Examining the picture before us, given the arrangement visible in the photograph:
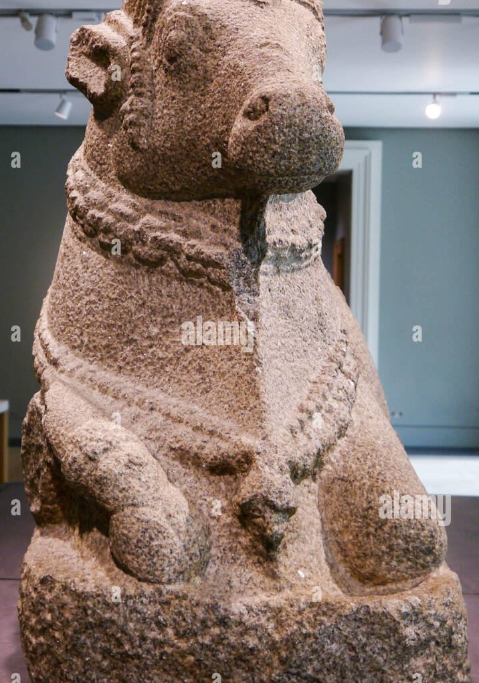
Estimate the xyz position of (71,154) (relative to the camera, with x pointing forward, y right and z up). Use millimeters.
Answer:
(6230, -1190, 1331)

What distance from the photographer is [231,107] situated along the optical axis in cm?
174

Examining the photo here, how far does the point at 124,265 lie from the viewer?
6.22 feet

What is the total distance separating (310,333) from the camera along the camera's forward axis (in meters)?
1.99

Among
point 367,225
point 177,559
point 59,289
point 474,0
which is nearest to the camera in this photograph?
point 177,559

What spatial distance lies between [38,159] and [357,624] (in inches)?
208

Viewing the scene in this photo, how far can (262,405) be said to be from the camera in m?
1.77

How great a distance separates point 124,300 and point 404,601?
2.75 feet

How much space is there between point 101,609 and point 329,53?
373 cm

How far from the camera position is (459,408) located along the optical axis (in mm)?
6344

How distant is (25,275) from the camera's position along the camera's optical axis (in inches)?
248

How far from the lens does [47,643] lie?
1.70 m

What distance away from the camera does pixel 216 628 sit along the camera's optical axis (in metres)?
1.63

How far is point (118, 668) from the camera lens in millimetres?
1669

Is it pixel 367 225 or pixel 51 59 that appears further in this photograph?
pixel 367 225

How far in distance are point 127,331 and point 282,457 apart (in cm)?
44

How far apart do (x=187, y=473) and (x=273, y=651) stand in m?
0.38

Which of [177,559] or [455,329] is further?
[455,329]

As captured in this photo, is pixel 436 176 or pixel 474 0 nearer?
pixel 474 0

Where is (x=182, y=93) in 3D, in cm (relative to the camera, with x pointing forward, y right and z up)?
(181, -12, 51)

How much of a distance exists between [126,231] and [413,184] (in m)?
4.69

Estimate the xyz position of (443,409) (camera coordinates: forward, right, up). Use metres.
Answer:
(6.33, 1.46, -0.49)

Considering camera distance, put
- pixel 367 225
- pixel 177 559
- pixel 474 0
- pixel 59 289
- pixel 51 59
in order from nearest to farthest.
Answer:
pixel 177 559, pixel 59 289, pixel 474 0, pixel 51 59, pixel 367 225
